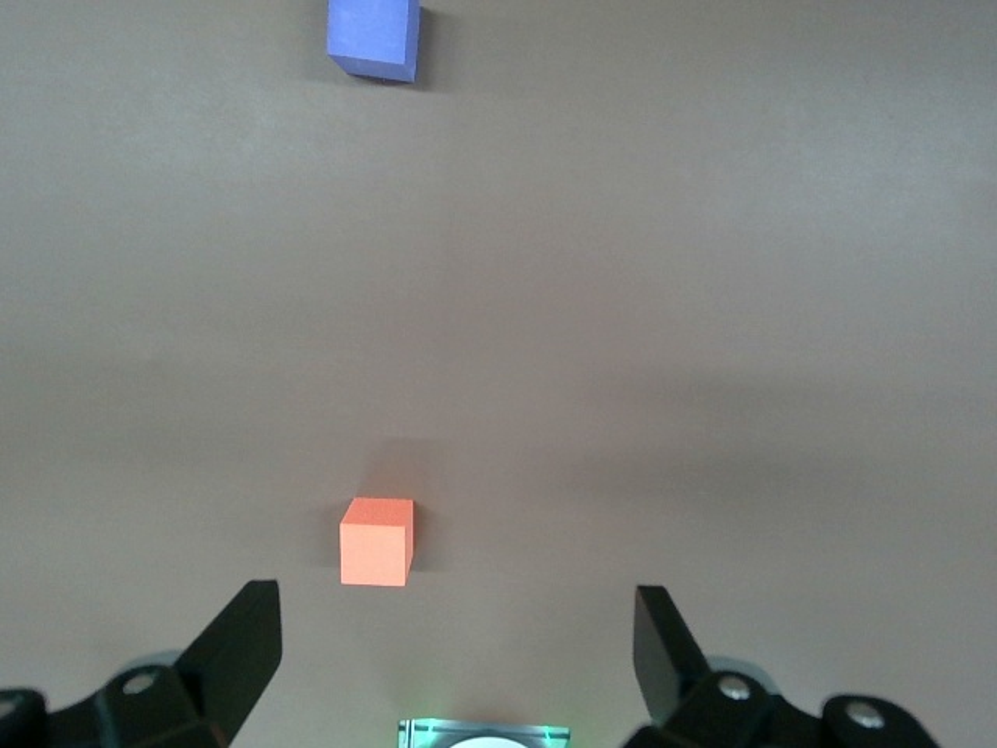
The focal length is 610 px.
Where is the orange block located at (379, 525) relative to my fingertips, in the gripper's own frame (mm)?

left 101 millimeters, then down 126 millimeters, then forward 389 millimeters

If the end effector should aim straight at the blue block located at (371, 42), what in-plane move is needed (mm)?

left 87 millimeters, then up 280 millimeters

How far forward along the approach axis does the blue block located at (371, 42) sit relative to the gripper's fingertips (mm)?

331 millimeters

